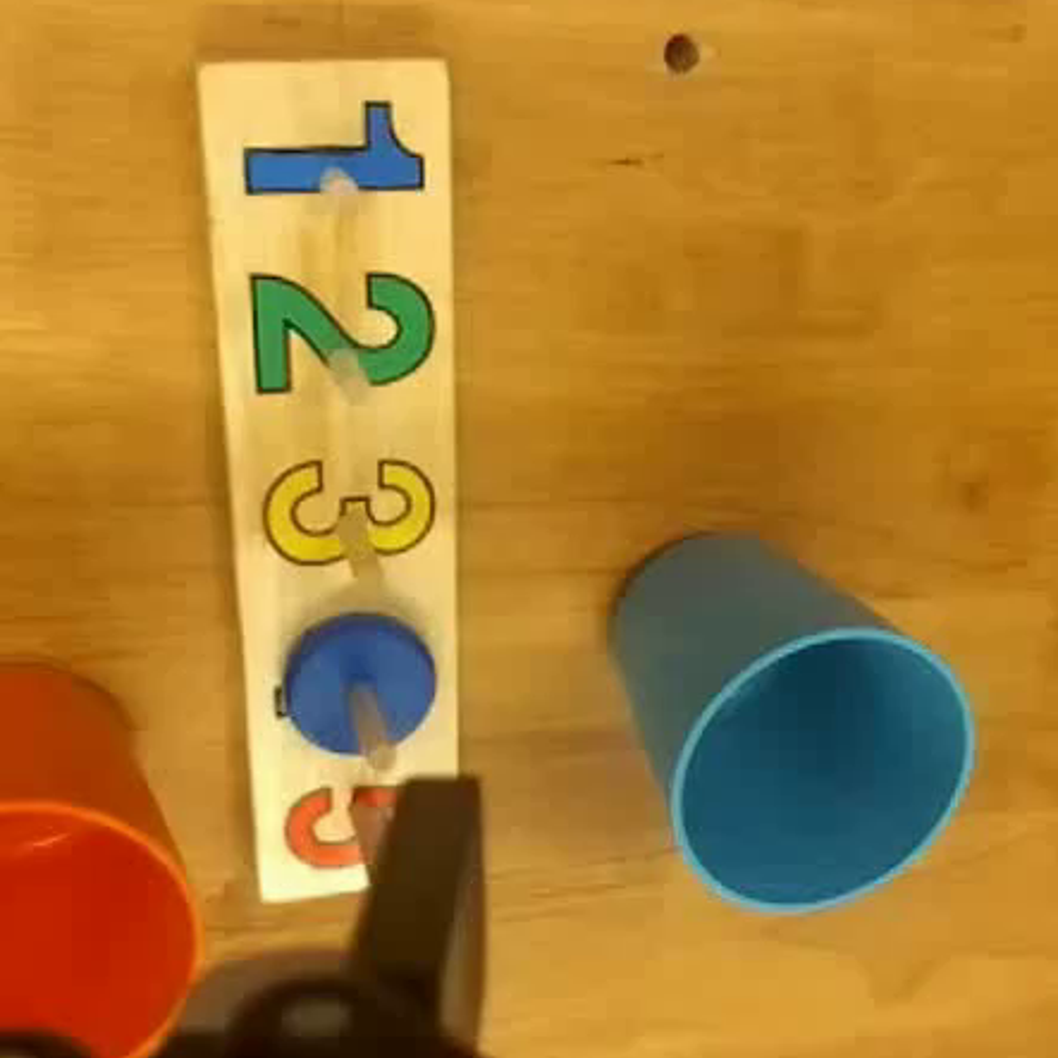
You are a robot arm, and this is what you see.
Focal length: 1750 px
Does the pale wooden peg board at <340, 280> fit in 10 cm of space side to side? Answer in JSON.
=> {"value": true}
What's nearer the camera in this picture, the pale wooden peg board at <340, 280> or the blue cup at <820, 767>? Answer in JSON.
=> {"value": "pale wooden peg board"}
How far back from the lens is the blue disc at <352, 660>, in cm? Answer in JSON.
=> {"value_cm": 43.3}
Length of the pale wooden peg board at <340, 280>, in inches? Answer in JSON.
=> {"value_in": 8.4}
